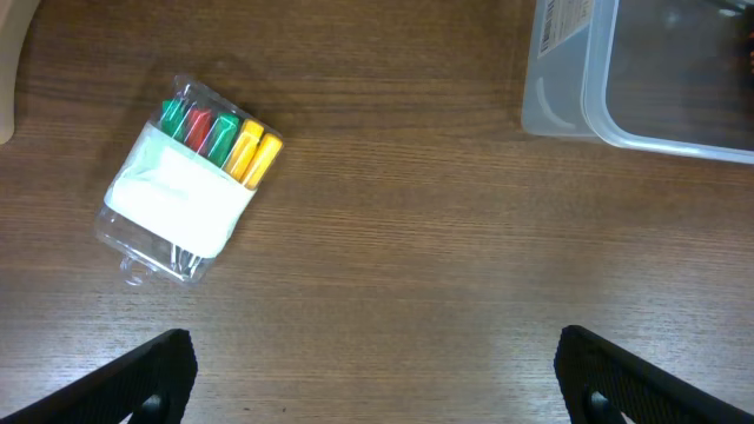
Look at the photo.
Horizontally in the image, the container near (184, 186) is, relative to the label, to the left.
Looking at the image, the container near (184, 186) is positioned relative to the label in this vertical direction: down.
